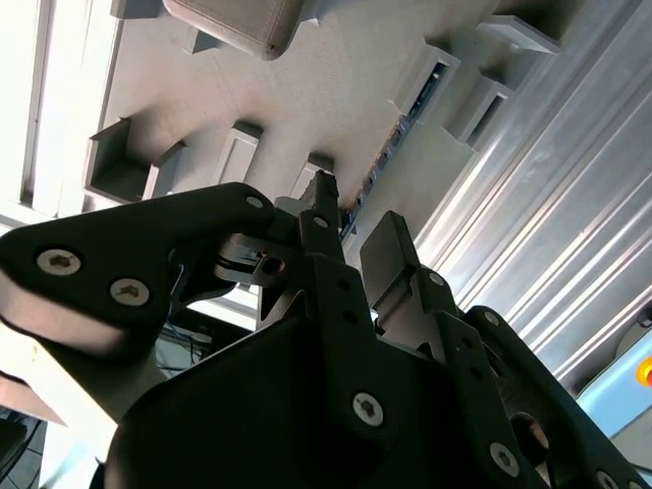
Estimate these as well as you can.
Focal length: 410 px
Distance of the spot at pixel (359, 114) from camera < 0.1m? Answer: no
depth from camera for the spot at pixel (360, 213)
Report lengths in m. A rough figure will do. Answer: 0.27m.
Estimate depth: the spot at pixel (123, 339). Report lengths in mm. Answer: Depth: 65mm.
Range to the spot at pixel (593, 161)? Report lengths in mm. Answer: Its depth is about 252mm.
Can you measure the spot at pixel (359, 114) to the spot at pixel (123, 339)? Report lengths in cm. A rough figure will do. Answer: Approximately 20cm.
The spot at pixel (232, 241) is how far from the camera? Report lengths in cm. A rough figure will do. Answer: The spot at pixel (232, 241) sits about 11cm away.
